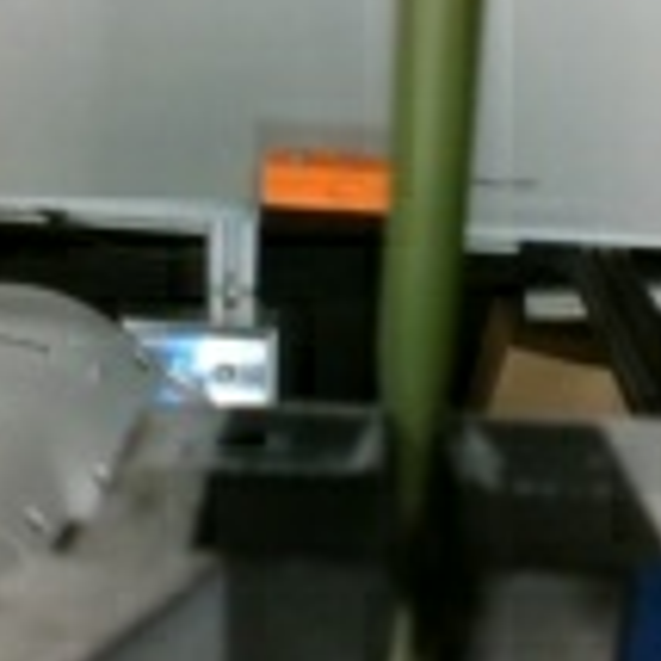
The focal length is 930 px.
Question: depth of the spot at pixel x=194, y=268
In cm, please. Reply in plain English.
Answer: About 102.6 centimeters.

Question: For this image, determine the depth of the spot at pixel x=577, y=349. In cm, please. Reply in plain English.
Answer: Somewhere near 118.8 centimeters.

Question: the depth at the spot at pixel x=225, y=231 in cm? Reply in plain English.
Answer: That's 46.9 centimeters.

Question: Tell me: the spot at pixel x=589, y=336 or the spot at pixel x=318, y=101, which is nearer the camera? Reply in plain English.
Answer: The nearer one is the spot at pixel x=318, y=101.

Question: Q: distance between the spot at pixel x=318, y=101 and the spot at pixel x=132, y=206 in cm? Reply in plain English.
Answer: 7.6 centimeters or so.

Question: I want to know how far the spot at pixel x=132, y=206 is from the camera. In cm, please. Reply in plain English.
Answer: Its depth is about 33.2 centimeters.

